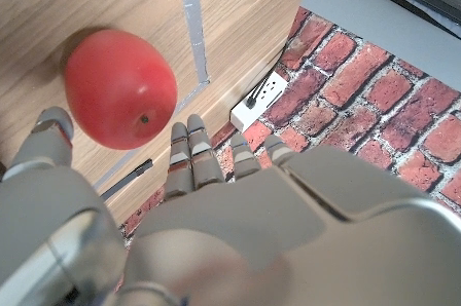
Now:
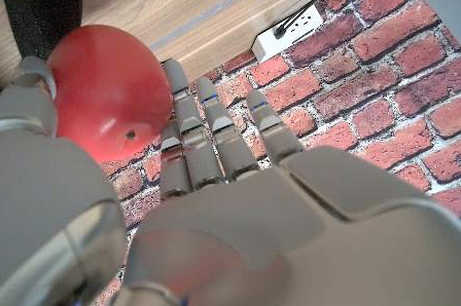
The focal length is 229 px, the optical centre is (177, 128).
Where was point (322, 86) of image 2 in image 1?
[309, 141]
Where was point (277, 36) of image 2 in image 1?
[249, 106]
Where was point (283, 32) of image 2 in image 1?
[254, 101]
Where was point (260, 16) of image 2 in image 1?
[229, 94]
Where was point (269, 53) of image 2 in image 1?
[247, 123]
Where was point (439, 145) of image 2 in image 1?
[449, 172]
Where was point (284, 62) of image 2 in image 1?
[264, 126]
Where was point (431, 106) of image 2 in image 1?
[421, 135]
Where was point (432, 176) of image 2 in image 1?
out of view
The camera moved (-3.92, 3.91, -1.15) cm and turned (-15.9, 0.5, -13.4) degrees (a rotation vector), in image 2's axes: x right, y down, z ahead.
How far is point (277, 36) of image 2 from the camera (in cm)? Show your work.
Match in image 1: (249, 106)
Lens distortion: small, but non-square pixels can throw off triangulation
Depth: about 50.2 cm
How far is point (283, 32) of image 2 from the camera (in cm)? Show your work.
Match in image 1: (254, 101)
Lens distortion: small, but non-square pixels can throw off triangulation
Depth: about 48.1 cm
